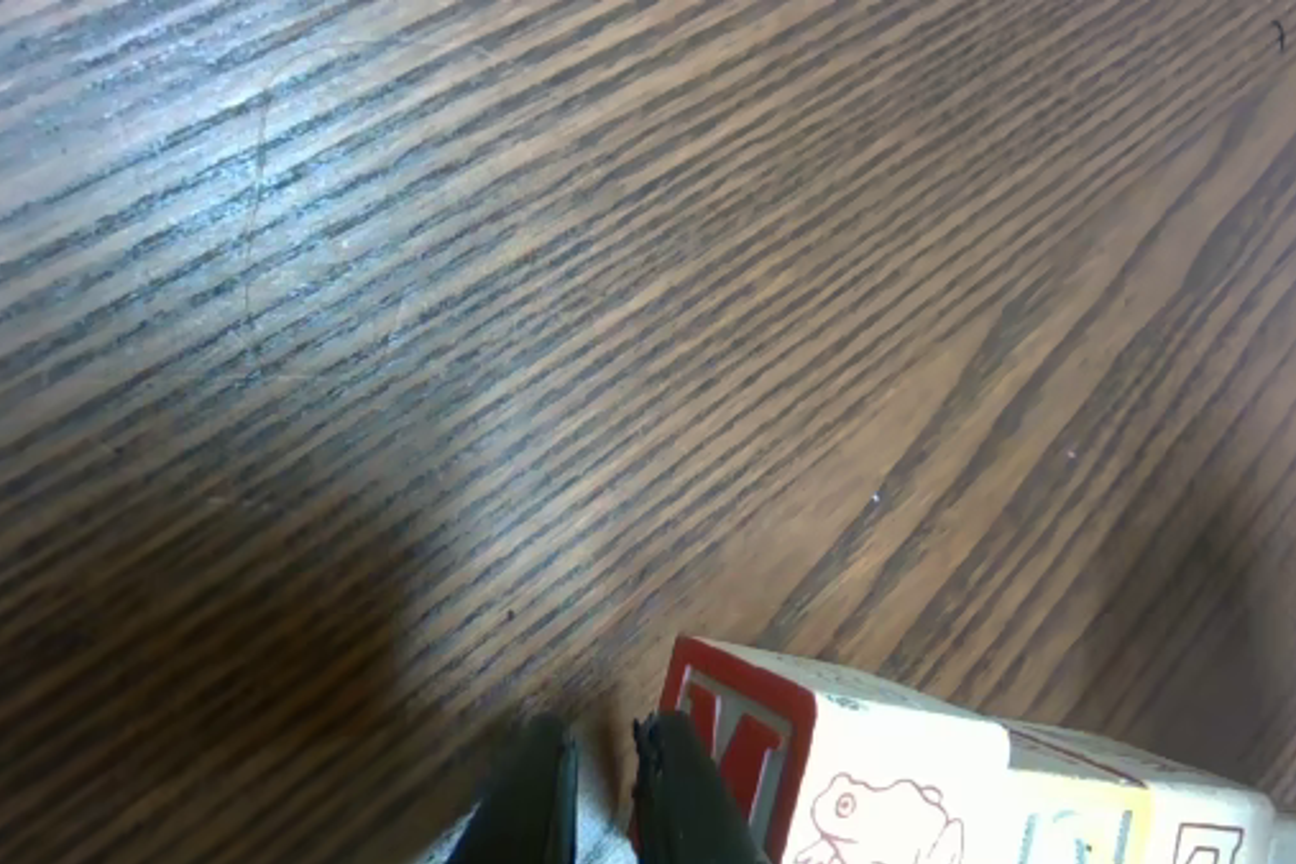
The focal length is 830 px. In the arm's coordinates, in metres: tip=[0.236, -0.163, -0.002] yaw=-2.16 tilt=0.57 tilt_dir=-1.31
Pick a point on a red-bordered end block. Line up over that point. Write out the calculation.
Red-bordered end block: pixel (745, 745)
Going straight down, the gripper lands at: (551, 721)
Error right in the picture: about 0.015 m
Error up in the picture: about 0.003 m
Picture right, in the arm's axes = (cos(yaw), sin(yaw)) = (cos(-2.16), sin(-2.16)) = (-0.556, -0.831)
Picture up, in the arm's axes = (-sin(yaw), cos(yaw)) = (0.831, -0.556)
Move = error right * picture right + error up * picture up = 0.015 * (-0.556, -0.831) + 0.003 * (0.831, -0.556) = (-0.006, -0.014) m
Goal = tip + move = (0.236, -0.163) + (-0.006, -0.014) = (0.230, -0.177) m
Length of the move = sqrt((-0.006)^2 + (-0.014)^2) = 0.015 m
Lined up to begin with (within 0.02 m)? 0.015 < 0.02, so yes
